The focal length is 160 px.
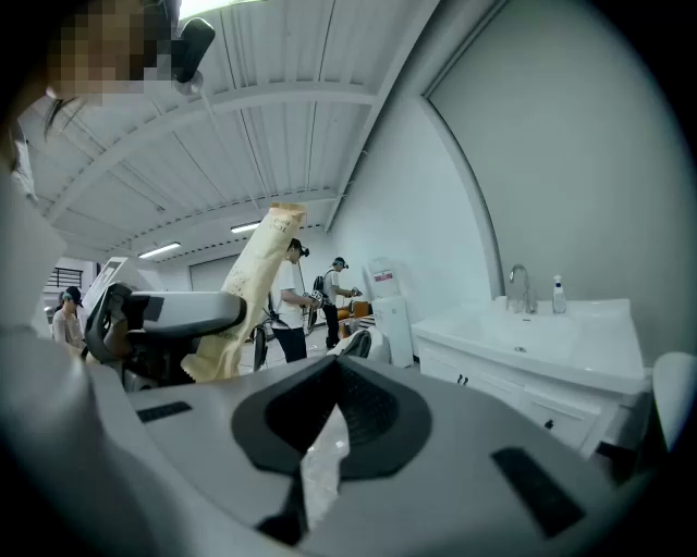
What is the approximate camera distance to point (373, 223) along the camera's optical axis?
217.7 cm

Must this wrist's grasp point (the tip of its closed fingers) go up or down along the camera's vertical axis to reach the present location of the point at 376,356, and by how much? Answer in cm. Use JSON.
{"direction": "down", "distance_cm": 77.2}

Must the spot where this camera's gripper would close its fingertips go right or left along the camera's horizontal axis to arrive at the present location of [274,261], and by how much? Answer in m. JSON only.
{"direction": "left", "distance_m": 0.061}

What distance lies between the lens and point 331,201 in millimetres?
3412

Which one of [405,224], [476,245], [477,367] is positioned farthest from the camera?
[405,224]

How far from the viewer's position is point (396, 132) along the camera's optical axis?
1.257m

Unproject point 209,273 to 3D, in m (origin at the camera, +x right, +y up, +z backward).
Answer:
(-3.419, 0.050, -3.475)

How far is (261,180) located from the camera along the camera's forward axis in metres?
2.071

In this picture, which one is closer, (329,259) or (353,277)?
(353,277)

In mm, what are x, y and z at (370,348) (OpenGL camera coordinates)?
(270, -769, -1634)

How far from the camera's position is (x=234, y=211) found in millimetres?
2406

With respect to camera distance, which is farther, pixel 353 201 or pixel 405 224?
pixel 353 201

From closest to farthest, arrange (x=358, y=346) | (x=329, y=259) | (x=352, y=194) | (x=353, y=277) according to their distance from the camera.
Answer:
(x=358, y=346) < (x=352, y=194) < (x=353, y=277) < (x=329, y=259)

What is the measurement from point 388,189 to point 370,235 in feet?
2.501

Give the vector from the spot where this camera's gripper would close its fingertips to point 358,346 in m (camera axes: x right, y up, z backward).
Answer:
(0.160, -0.740, -1.642)

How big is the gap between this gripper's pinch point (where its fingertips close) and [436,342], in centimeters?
85.2

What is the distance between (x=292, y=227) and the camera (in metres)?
0.176

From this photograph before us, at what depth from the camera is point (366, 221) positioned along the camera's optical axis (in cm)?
236.6

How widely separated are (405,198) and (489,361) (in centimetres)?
144.2

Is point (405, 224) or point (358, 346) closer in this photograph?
point (405, 224)

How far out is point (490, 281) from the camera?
0.814 metres

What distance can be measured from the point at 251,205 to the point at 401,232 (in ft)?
8.163

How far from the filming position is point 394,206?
163.3 cm

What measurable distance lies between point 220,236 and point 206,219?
1.267 m

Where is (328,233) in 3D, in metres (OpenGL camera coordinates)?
(-0.478, 1.206, -4.586)

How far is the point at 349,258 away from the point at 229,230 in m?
2.815

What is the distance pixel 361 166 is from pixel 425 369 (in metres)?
2.516
